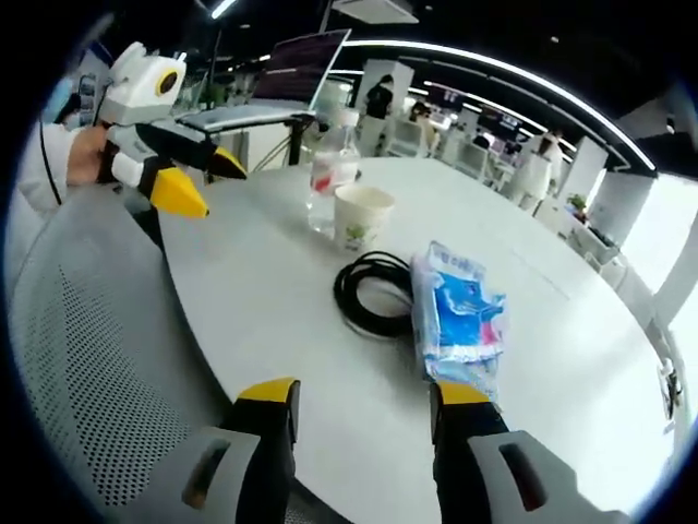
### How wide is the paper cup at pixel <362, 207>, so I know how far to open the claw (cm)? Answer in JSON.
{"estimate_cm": 6.3}

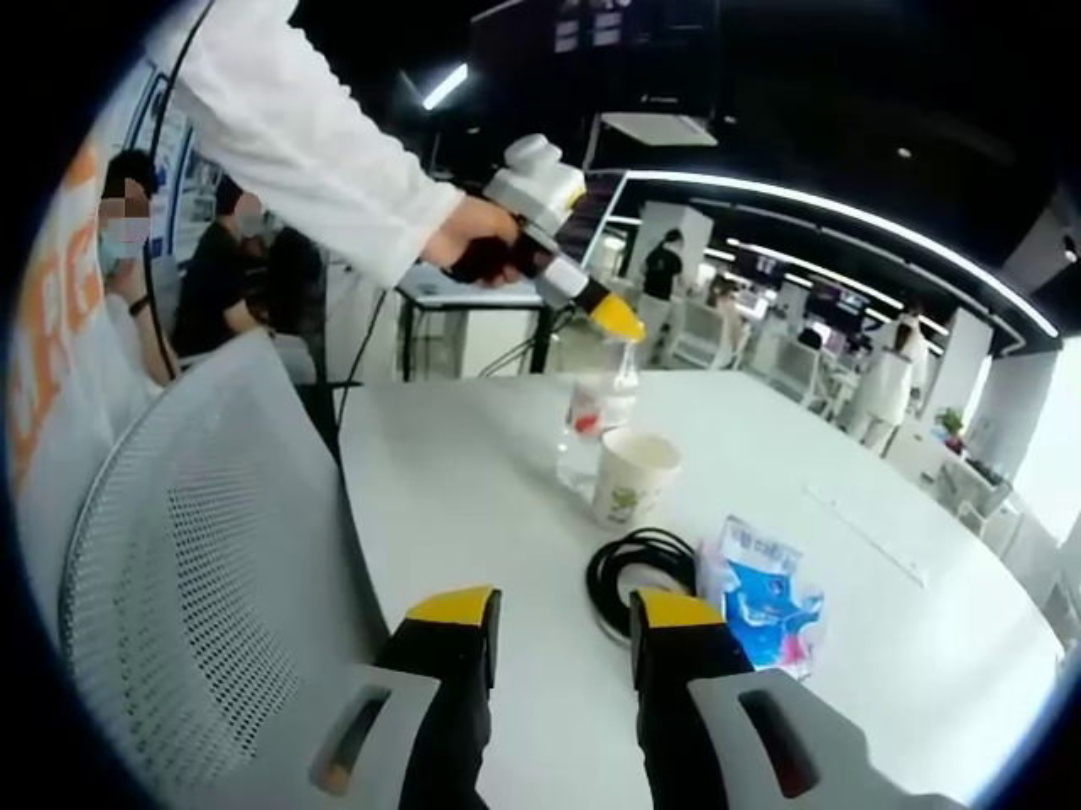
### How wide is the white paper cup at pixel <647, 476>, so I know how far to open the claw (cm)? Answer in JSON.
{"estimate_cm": 6.0}

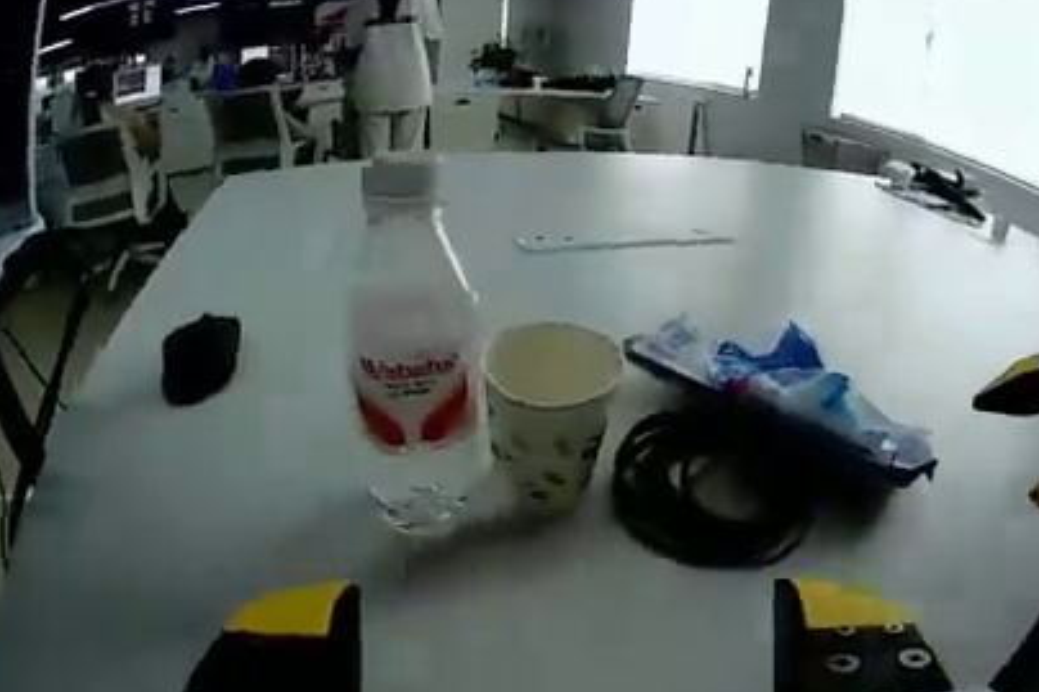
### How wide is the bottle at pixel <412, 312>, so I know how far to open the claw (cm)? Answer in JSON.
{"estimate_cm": 5.1}

